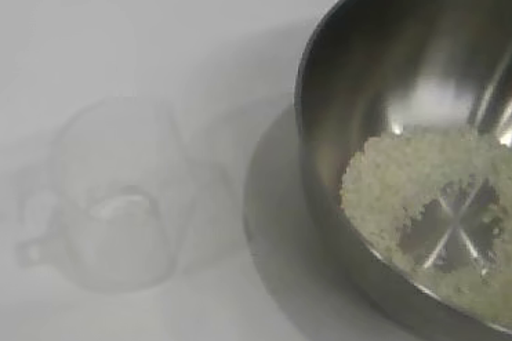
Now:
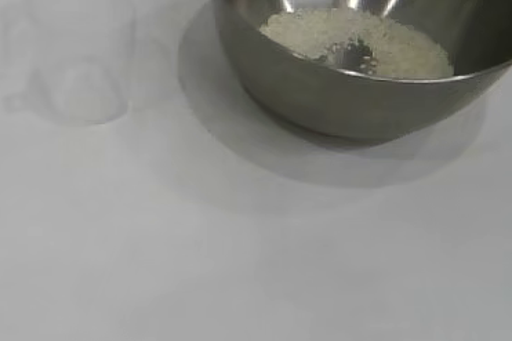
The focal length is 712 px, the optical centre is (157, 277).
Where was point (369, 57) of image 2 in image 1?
[495, 205]
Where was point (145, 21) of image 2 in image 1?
[206, 133]
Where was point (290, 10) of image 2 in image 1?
[396, 131]
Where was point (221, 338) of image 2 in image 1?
out of view
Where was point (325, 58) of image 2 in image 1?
[436, 204]
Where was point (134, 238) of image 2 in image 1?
out of view
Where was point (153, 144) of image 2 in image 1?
[206, 325]
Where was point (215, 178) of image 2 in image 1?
out of view
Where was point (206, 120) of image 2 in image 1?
[276, 292]
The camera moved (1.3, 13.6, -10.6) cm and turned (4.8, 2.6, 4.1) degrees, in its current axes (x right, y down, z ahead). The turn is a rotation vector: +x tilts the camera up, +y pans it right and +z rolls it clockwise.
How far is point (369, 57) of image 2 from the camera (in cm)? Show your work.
Match in image 1: (495, 205)
Lens distortion: small
With the camera's turn undone = (495, 205) rotated by (-4.8, -2.6, -4.1) degrees = (451, 244)
Shift in y = 244 - 57 = 187 px
Pixels from centre = 244 - 277 = -33 px
Depth = (focal length * move down - pixels from centre * move ahead) / shift = (712 * 13.6 - (-33) * (-10.6)) / 187 = (9683.2 - 349.8) / 187 = 9333.4 / 187 = 49.9 cm
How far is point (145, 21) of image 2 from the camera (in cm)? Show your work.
Match in image 1: (206, 133)
Lens distortion: small
With the camera's turn undone = (206, 133) rotated by (-4.8, -2.6, -4.1) degrees = (165, 192)
Shift in y = 192 - 21 = 171 px
Pixels from centre = 192 - 277 = -85 px
Depth = (focal length * move down - pixels from centre * move ahead) / shift = (712 * 13.6 - (-85) * (-10.6)) / 171 = (9683.2 - 901) / 171 = 8782.2 / 171 = 51.4 cm
